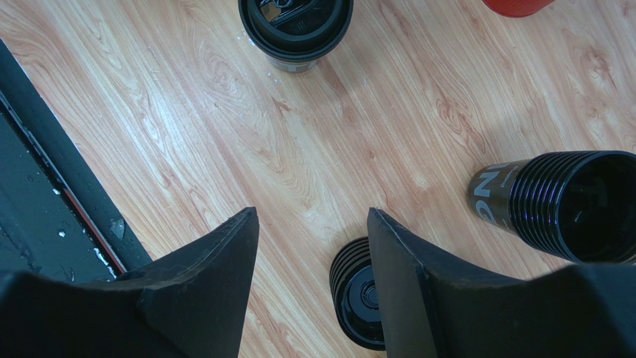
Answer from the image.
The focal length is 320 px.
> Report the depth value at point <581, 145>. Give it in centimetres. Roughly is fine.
38 centimeters
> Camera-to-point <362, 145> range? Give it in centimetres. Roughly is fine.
36 centimeters
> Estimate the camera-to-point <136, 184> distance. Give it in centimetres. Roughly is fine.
33 centimeters
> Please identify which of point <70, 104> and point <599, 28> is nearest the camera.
point <70, 104>
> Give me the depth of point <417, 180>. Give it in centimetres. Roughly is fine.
36 centimeters
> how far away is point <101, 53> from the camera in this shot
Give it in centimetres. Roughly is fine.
33 centimeters
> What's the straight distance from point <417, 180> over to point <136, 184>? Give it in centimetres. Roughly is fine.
30 centimeters
